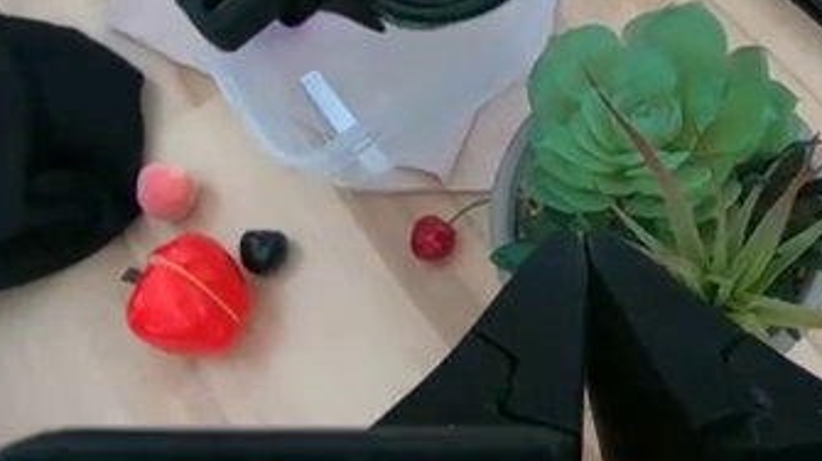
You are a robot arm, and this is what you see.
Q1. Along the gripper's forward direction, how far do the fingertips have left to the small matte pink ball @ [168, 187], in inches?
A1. Roughly 11.7 inches.

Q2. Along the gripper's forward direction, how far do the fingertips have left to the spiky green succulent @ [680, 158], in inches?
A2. Roughly 6.0 inches.

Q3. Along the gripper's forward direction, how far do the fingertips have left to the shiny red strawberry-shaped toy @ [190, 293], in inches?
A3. Roughly 9.3 inches.

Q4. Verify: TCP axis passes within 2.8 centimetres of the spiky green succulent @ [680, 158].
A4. No.

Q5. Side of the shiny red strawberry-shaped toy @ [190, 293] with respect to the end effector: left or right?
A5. From what I can see, left.

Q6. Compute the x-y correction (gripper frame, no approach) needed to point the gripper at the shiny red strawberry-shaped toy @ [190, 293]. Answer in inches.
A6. The gripper should go 6.6 inches to the left and 6.0 inches down.

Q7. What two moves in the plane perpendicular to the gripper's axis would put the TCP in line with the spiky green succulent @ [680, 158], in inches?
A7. To line the gripper up with the spiky green succulent @ [680, 158] in its own frame, it should move 1.7 inches to the right and 1.9 inches down.

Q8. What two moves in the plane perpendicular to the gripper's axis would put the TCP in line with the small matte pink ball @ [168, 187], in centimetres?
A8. To line the gripper up with the small matte pink ball @ [168, 187] in its own frame, it should move 20.0 centimetres to the left and 12.6 centimetres down.

